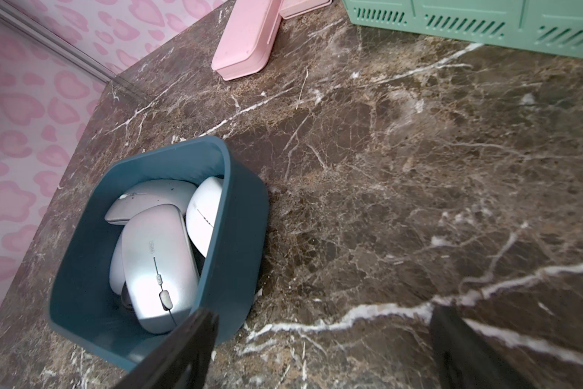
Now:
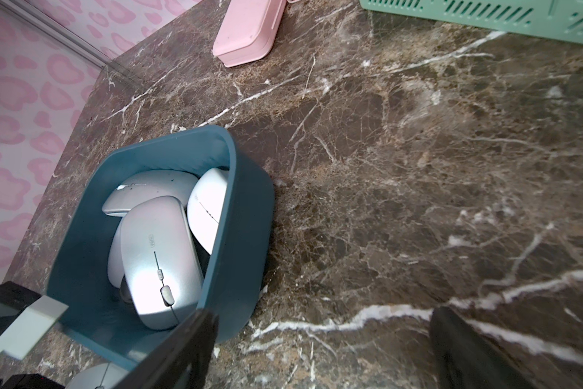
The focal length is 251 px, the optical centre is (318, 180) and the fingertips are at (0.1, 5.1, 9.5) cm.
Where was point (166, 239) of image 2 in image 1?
[166, 245]
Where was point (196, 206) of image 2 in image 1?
[194, 213]
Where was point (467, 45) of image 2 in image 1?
[448, 57]
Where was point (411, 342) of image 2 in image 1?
[397, 339]
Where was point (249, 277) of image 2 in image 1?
[243, 279]
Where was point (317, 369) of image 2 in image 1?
[309, 369]
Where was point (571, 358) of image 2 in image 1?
[544, 349]
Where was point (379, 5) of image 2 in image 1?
[367, 21]
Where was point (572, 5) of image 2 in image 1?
[539, 19]
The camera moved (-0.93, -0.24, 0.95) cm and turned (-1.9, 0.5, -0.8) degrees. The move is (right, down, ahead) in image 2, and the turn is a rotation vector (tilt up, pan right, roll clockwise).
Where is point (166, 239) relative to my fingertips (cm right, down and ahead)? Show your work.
Same point in image 1: (166, 245)
Lens distortion: small
Corrected for the turn = (166, 245) rotated by (1.9, -0.5, 0.8) degrees = (163, 234)
Shift in y = 234 - 239 = -5 px, too small to triangulate
Estimated depth: about 22.5 cm
Right of the camera: about -13.6 cm
Down from the camera: about 4.9 cm
Offset = (right, down, depth) - fingertips = (-13.6, 4.9, 22.5) - (0.1, 5.1, 9.5) = (-13.7, -0.2, 13.0) cm
If I closed now, would that point be between the fingertips? no
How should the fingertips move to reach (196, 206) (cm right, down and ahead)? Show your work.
Same point in image 1: (194, 213)
Lens distortion: small
Corrected for the turn = (194, 213) rotated by (1.9, -0.5, 0.8) degrees = (191, 203)
Shift in x = 191 - 196 = -5 px, too small to triangulate
Estimated depth: about 23.1 cm
Right of the camera: about -11.2 cm
Down from the camera: about 2.2 cm
Offset = (right, down, depth) - fingertips = (-11.2, 2.2, 23.1) - (0.1, 5.1, 9.5) = (-11.3, -2.9, 13.6) cm
If I closed now, would that point be between the fingertips? no
